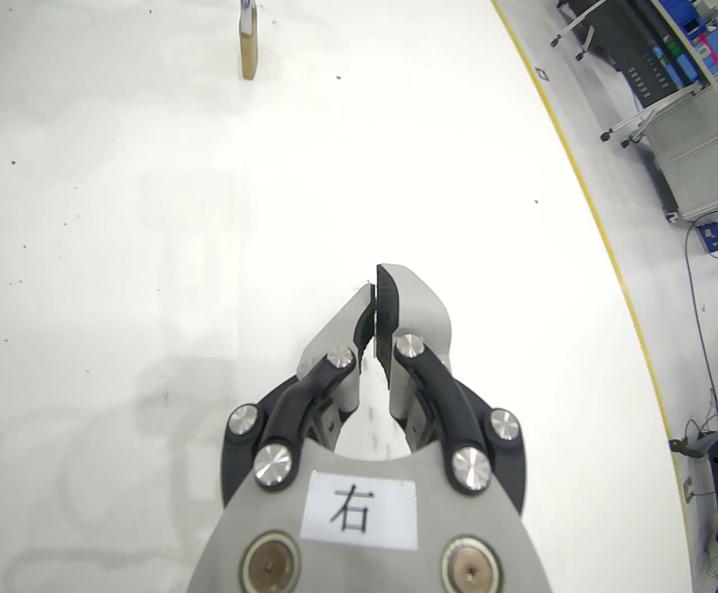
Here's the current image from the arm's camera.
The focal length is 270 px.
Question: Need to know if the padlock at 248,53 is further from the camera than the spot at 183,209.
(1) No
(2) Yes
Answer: (2)

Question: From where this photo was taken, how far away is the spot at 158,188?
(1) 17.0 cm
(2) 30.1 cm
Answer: (1)

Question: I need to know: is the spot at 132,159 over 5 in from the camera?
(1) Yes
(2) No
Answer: (1)

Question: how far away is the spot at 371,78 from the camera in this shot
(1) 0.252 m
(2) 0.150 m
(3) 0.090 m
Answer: (1)

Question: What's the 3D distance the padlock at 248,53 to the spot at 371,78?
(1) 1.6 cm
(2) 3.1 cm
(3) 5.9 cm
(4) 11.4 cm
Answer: (4)

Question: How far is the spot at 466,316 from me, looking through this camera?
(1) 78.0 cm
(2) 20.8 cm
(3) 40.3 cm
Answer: (2)

